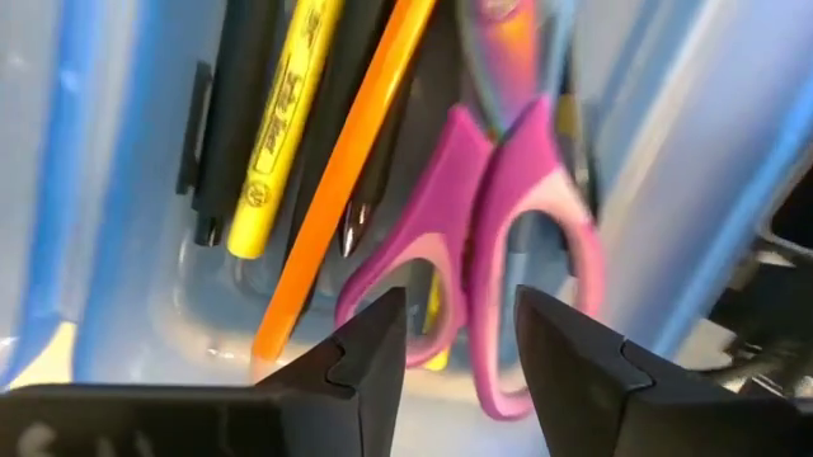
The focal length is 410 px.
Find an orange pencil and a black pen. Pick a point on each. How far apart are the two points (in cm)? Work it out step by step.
Orange pencil: at (277, 325), depth ≈ 10.7 cm
Black pen: at (212, 173), depth ≈ 10.0 cm
Difference across the image ≈ 4.1 cm
Depth difference = 10.7 - 10.0 = 0.7 cm
Distance = sqrt(difference across the image^2 + depth difference^2) = sqrt(4.1^2 + 0.7^2) = 4.2 cm
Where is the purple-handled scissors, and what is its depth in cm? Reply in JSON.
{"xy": [498, 183], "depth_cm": 10.5}
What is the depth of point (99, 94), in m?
0.091
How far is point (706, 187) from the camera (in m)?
0.149
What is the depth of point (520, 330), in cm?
9.7
